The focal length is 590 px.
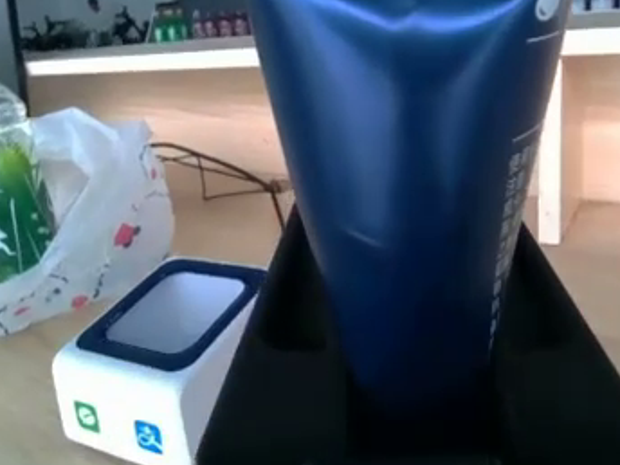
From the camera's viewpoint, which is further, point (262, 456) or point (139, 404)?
point (139, 404)

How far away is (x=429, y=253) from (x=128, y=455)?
31.9 centimetres

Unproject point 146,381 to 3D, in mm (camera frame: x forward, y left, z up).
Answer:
(315, 82, -76)

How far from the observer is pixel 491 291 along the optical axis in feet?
0.227

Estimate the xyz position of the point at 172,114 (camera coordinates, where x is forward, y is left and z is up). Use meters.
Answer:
(0.883, 0.202, 0.176)

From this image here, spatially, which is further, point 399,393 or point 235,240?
point 235,240

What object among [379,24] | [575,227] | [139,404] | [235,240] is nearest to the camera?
[379,24]

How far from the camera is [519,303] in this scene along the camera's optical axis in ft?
0.290

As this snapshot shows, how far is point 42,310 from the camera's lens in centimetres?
48.8

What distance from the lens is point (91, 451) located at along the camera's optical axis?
1.182 ft

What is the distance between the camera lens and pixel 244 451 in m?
0.070

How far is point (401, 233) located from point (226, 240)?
552 millimetres

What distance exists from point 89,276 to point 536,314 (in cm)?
46.6

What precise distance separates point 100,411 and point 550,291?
1.001 feet

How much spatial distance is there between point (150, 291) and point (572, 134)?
0.355 metres

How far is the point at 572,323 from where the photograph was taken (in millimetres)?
82

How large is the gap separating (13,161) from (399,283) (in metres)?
0.515

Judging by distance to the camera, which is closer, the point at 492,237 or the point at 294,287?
the point at 492,237

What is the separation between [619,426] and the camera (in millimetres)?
67

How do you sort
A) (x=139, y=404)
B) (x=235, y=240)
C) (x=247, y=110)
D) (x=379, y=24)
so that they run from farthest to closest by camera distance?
(x=247, y=110) → (x=235, y=240) → (x=139, y=404) → (x=379, y=24)

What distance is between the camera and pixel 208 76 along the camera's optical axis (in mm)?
807

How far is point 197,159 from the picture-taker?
86.1 cm

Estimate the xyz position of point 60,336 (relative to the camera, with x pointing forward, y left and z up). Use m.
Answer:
(0.479, 0.192, -0.080)
